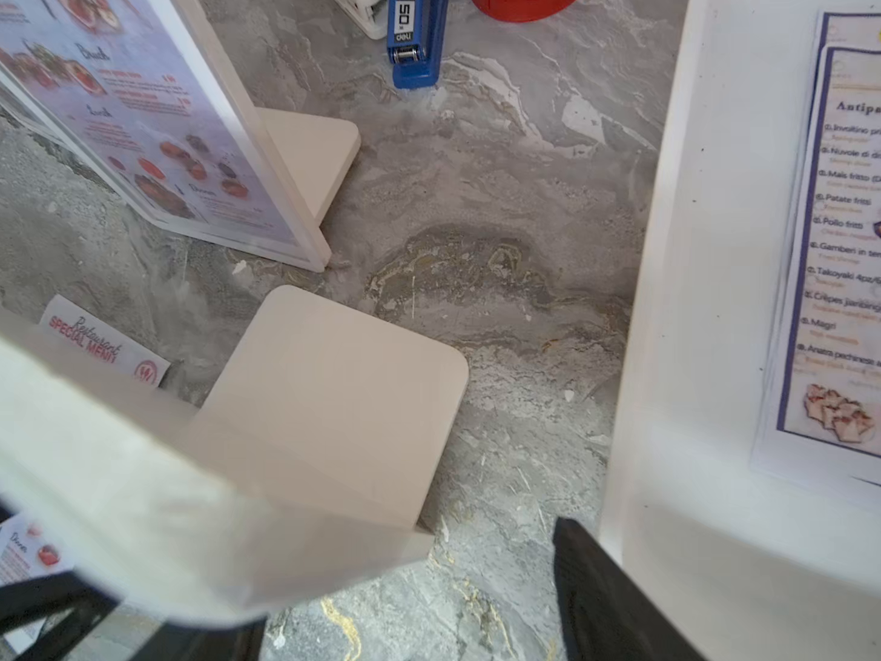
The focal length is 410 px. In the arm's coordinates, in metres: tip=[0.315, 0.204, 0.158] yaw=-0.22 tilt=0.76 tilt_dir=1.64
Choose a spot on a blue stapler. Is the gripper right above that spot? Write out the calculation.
Blue stapler: at (418, 19)
Where the gripper would land: (485, 479)
Error right in the picture ≈ -0.030 m
Error up in the picture ≈ 0.267 m
Picture right, in the arm's axes = (cos(yaw), sin(yaw)) = (cos(-0.22), sin(-0.22)) = (0.976, -0.218)
Picture up, in the arm's axes = (-sin(yaw), cos(yaw)) = (0.218, 0.976)
Move = error right * picture right + error up * picture up = -0.030 * (0.976, -0.218) + 0.267 * (0.218, 0.976) = (0.029, 0.267) m
Goal = tip + move = (0.315, 0.204) + (0.029, 0.267) = (0.344, 0.471) m
Distance to move = sqrt(0.029^2 + 0.267^2) = 0.269 m
Lined up (within 0.02 m)? 0.269 >= 0.02, so no
